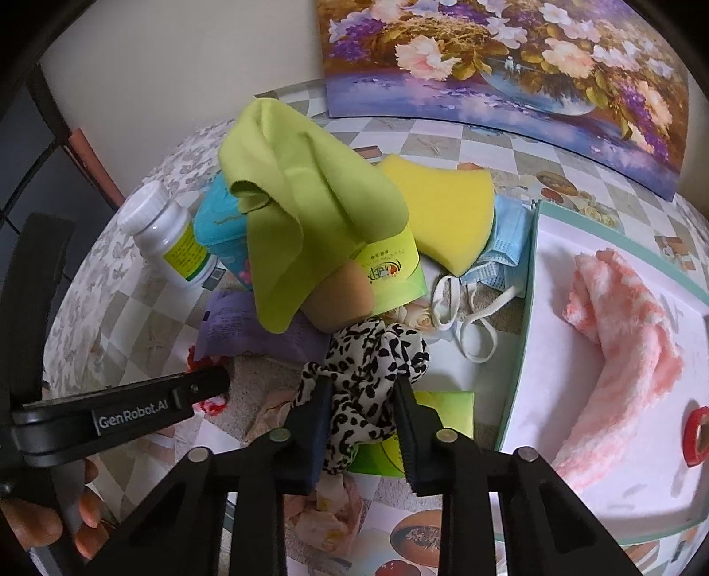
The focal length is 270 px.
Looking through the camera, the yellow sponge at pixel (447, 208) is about 15.9 cm away.
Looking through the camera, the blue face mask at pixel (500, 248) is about 15.9 cm away.
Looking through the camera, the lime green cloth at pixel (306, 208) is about 12.5 cm away.
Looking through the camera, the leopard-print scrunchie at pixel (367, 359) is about 12.2 cm away.
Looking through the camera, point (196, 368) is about 16.1 cm away.
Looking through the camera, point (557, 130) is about 22.9 cm away.
